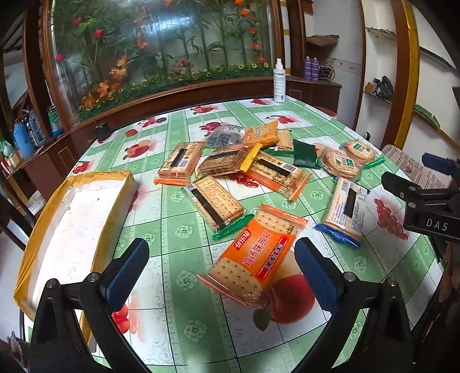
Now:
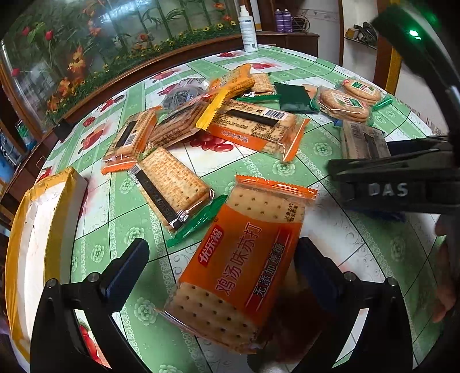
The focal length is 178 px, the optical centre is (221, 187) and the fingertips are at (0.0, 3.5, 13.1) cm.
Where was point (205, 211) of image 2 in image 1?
[239, 221]
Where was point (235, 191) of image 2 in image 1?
[259, 213]
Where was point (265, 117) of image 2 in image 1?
[282, 169]
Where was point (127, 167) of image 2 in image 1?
[180, 183]
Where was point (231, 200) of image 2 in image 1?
[257, 217]
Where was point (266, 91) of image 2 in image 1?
[286, 147]
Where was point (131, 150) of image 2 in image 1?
[184, 172]
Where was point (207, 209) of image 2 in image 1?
[241, 220]
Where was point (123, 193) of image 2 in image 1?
[175, 201]
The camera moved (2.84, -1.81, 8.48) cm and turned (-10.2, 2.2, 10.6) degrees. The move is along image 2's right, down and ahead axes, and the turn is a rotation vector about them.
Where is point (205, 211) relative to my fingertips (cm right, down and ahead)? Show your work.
Same point in image 1: (239, 221)
Lens distortion: small
Corrected for the turn = (239, 221) rotated by (10.2, -2.2, -10.6) degrees = (235, 186)
Parallax in x = 235 - 205 = 30 px
Pixels from centre = 235 - 221 = 14 px
Depth = (focal length * move right - pixels from centre * move ahead) / parallax = (178 * 2.84 - 14 * 8.48) / 30 = (505.52 - 118.72) / 30 = 386.8 / 30 = 12.9 cm
Right of the camera = (x - centre x) * depth / focal length = (205 - 221) * 12.9 / 178 = -1.2 cm
Down from the camera = (y - centre y) * depth / focal length = (211 - 187) * 12.9 / 178 = 1.7 cm
Offset = (right, down, depth) - fingertips = (-1.2, 1.7, 12.9) - (0.0, 3.5, 13.1) = (-1.2, -1.8, -0.2) cm
Would the fingertips close on that exact spot? maybe
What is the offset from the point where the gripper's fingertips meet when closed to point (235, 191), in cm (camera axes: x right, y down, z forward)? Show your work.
Same point in image 1: (259, 213)
Lens distortion: too large to triangulate
Depth by eye ~ 12.5 cm
Right of the camera = (x - centre x) * depth / focal length = (235 - 221) * 12.5 / 178 = 1.0 cm
Down from the camera = (y - centre y) * depth / focal length = (191 - 187) * 12.5 / 178 = 0.3 cm
Offset = (right, down, depth) - fingertips = (1.0, 0.3, 12.5) - (0.0, 3.5, 13.1) = (1.0, -3.2, -0.6) cm
Would the fingertips close on that exact spot? no
